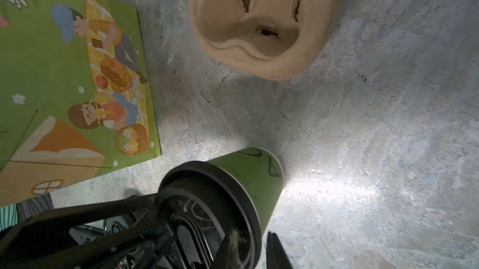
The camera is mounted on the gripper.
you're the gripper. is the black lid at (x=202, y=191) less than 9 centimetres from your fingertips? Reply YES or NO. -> YES
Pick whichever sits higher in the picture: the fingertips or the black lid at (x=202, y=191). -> the black lid at (x=202, y=191)
